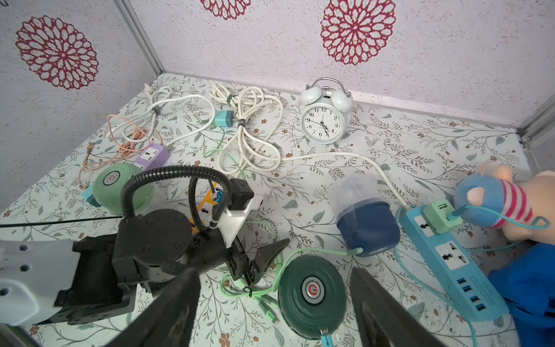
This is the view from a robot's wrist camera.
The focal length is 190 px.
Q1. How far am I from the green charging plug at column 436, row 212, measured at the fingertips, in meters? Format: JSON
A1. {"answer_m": 0.331}

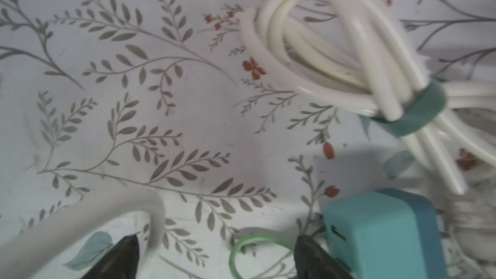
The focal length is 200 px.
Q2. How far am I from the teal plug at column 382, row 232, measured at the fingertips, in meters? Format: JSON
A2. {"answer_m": 0.076}

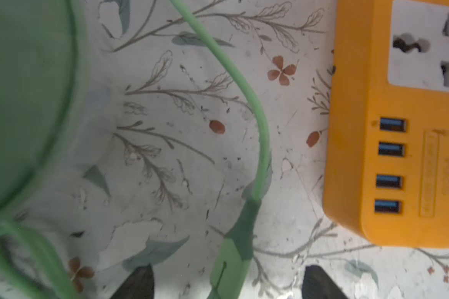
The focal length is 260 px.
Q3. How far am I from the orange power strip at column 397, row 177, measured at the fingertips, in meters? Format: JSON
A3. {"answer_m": 0.073}

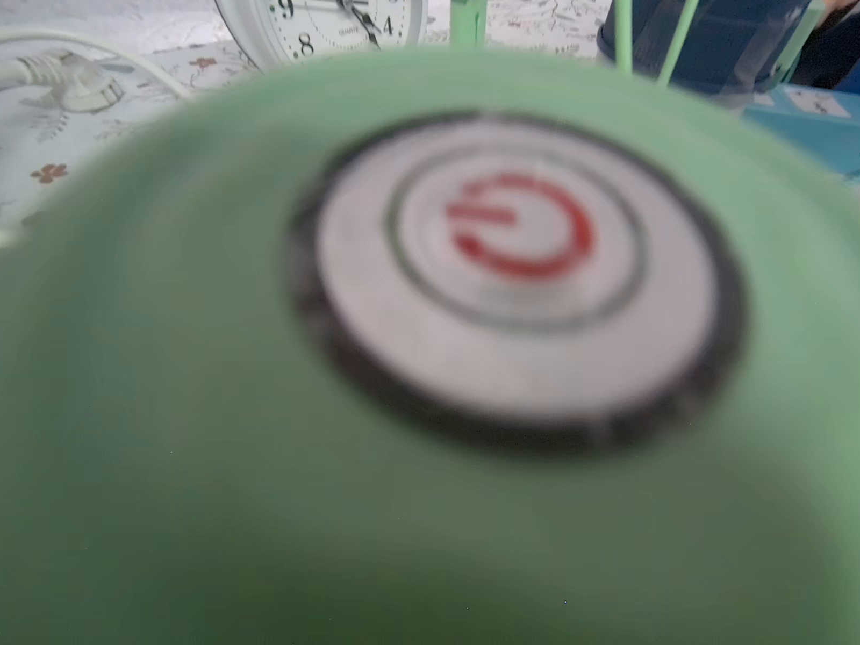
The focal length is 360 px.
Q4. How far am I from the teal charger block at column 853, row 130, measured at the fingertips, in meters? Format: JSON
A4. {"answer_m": 0.313}

